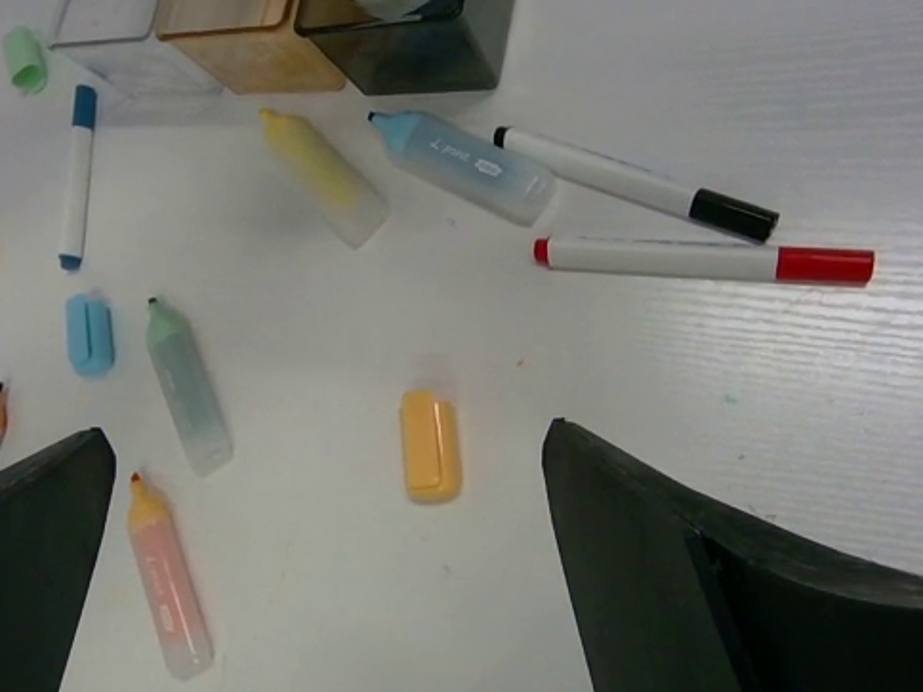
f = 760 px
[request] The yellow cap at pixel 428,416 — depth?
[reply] 32.2 cm.
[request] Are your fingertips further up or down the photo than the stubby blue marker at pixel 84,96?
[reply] Down.
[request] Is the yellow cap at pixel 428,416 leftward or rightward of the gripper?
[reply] Right.
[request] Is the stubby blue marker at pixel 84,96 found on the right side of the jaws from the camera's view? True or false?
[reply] False.
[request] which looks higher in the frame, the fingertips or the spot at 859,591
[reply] The fingertips.
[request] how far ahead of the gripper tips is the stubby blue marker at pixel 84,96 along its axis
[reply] 34.8 cm.
